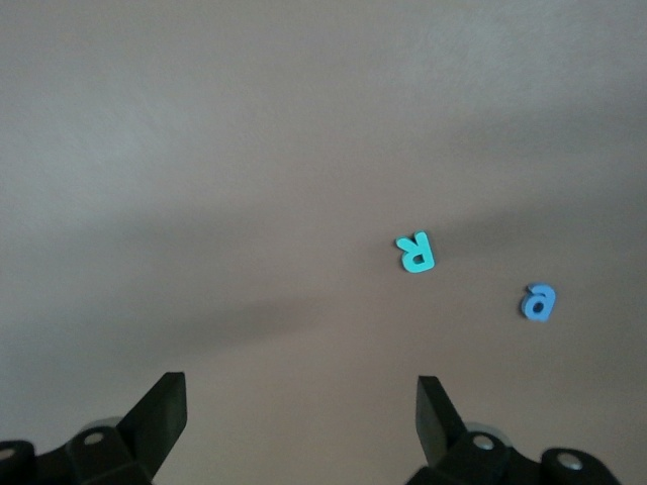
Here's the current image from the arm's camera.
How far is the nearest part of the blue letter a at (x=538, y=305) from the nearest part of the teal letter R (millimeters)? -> 88 mm
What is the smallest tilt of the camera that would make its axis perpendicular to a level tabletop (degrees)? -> 15 degrees
